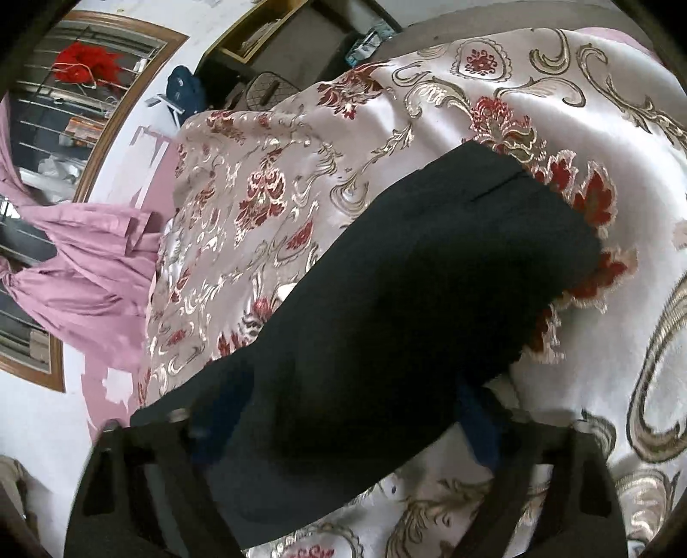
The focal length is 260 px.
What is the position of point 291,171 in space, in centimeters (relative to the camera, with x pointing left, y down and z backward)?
(7.9, -17.7, -35.9)

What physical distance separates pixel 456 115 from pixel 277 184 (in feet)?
0.969

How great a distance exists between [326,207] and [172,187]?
103.7 centimetres

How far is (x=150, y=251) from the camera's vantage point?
2.776ft

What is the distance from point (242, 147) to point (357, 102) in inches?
15.55

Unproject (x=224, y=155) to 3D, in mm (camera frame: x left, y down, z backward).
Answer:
(339, -381, -619)

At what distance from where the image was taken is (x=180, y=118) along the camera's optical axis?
0.724 m

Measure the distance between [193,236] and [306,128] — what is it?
18.26 inches

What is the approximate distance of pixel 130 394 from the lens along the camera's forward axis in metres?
0.883

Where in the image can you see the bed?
(537, 86)

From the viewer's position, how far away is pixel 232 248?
402mm

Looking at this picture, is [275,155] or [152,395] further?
[275,155]

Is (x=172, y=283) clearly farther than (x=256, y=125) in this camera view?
Yes

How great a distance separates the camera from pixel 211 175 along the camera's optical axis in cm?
68.7

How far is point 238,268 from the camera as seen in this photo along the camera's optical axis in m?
0.347

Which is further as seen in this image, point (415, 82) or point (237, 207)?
point (237, 207)

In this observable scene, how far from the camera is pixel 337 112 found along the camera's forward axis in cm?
30.6

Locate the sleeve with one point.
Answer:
[430, 279]

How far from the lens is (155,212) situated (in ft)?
2.839
